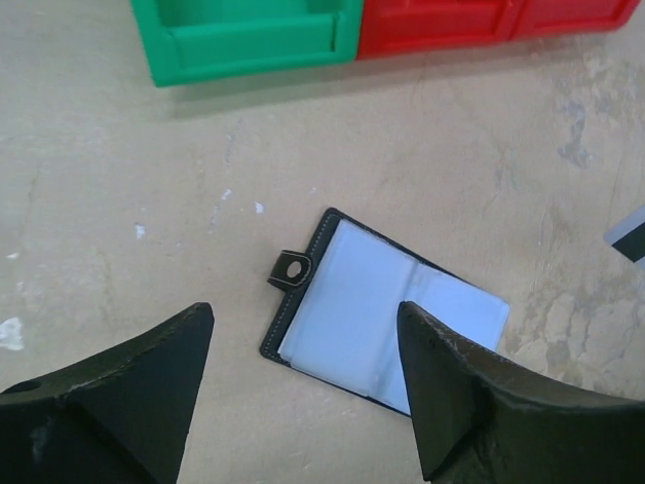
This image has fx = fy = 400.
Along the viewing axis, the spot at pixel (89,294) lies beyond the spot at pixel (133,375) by 13.8 cm.
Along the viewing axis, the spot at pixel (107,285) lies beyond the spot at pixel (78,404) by 16.0 cm.
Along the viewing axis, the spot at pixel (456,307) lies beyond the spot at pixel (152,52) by 7.6 cm.
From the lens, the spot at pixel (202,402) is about 23.7 cm away.
